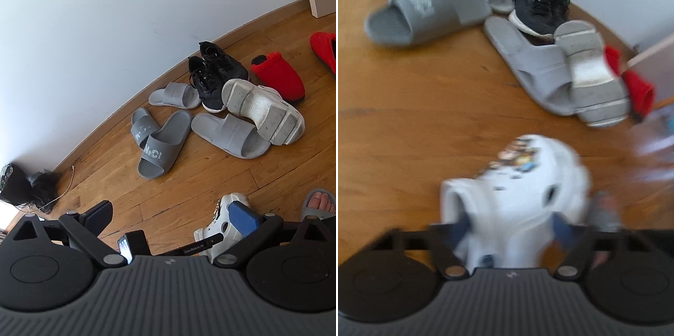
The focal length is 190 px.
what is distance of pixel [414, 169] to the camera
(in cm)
25.7
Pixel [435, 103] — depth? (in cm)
29.5
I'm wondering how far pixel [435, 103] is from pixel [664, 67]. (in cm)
94.3
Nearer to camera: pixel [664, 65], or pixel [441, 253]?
pixel [441, 253]
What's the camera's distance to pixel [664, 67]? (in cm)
57.4
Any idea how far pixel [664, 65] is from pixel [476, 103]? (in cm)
86.9
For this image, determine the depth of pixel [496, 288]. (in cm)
5.4
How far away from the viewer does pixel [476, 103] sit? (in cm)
32.7
